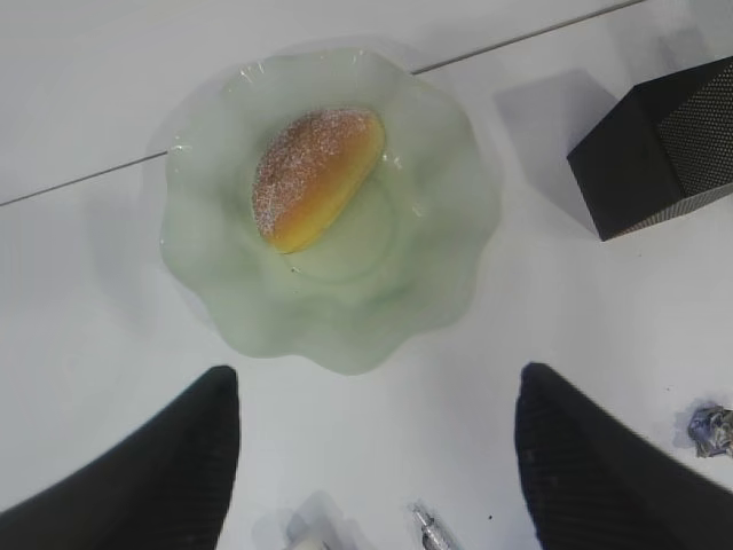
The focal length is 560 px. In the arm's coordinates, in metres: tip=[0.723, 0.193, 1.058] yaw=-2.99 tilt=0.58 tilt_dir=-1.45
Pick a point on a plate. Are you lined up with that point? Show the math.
Plate: at (387, 275)
Going straight down, the gripper lands at: (361, 384)
Offset right in the image ≈ 0.018 m
Offset up in the image ≈ 0.078 m
Image right, in the arm's axes = (cos(yaw), sin(yaw)) = (cos(-2.99), sin(-2.99)) = (-0.989, -0.151)
Image up, in the arm's axes = (-sin(yaw), cos(yaw)) = (0.151, -0.989)
Move = offset right × image right + offset up × image up = 0.018 × (-0.989, -0.151) + 0.078 × (0.151, -0.989) = (-0.006, -0.080) m
New position = tip + move = (0.723, 0.193) + (-0.006, -0.080) = (0.717, 0.113) m
Distance to move = √((-0.006)² + (-0.080)²) = 0.080 m
Lined up (within 0.02 m)? 0.080 ≥ 0.02, so no
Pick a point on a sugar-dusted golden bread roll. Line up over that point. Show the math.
Sugar-dusted golden bread roll: at (316, 163)
Going straight down, the gripper lands at: (361, 384)
Offset right in the image ≈ -0.031 m
Offset up in the image ≈ 0.138 m
Image right, in the arm's axes = (cos(yaw), sin(yaw)) = (cos(-2.99), sin(-2.99)) = (-0.989, -0.151)
Image up, in the arm's axes = (-sin(yaw), cos(yaw)) = (0.151, -0.989)
Move = offset right × image right + offset up × image up = -0.031 × (-0.989, -0.151) + 0.138 × (0.151, -0.989) = (0.051, -0.132) m
New position = tip + move = (0.723, 0.193) + (0.051, -0.132) = (0.774, 0.061) m
Distance to move = √(0.051² + (-0.132)²) = 0.142 m
Lined up to begin with (within 0.02 m)? 0.142 ≥ 0.02, so no
